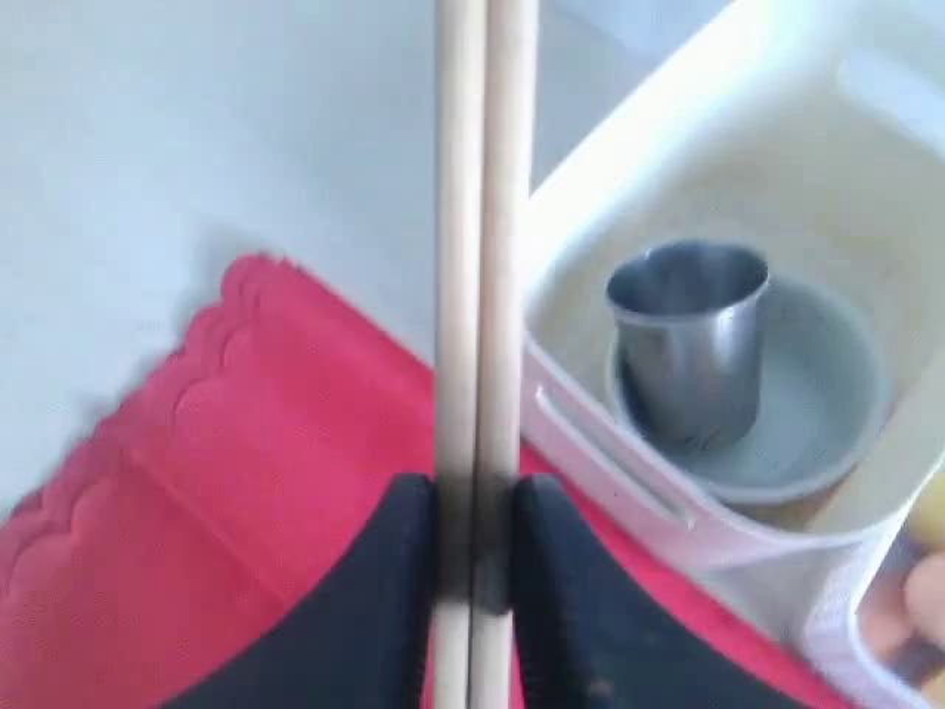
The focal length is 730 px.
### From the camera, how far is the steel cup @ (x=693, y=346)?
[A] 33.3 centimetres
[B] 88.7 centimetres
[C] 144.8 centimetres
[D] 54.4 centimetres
[A]

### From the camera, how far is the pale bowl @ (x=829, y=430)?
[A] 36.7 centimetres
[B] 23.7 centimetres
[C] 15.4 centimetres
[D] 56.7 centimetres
[A]

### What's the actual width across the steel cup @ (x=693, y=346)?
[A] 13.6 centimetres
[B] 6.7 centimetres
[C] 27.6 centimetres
[B]

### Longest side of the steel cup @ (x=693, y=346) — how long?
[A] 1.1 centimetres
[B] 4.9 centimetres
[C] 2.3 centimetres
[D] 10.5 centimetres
[D]

